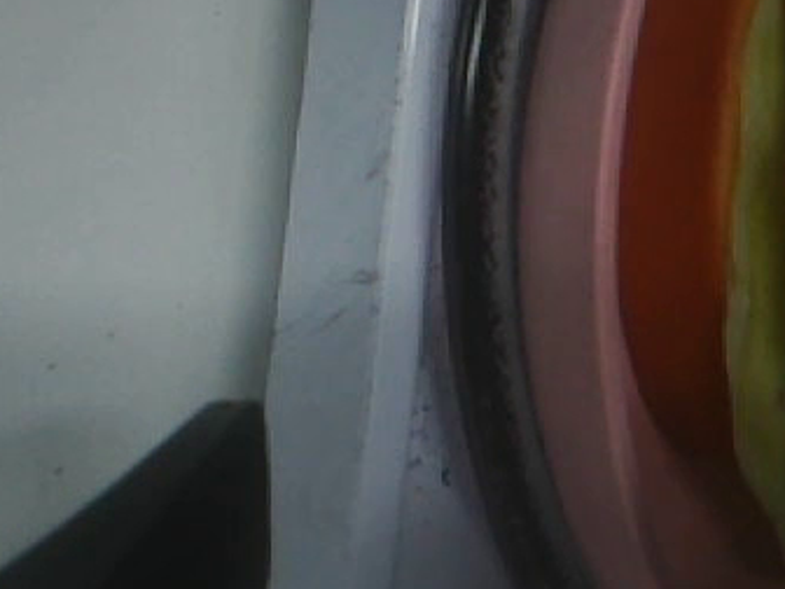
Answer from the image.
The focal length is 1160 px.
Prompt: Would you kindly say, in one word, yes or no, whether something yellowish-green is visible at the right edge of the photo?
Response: Yes

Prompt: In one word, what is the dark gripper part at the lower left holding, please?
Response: Nothing

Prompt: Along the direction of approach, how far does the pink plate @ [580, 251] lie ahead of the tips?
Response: around 3.0 cm

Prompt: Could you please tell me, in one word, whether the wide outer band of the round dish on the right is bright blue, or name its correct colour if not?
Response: Pink

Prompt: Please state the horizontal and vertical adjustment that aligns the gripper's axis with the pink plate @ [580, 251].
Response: 0.5 cm to the right / 1.3 cm up

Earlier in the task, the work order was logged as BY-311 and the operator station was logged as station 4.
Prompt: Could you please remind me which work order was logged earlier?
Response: The work order logged earlier was BY-311.

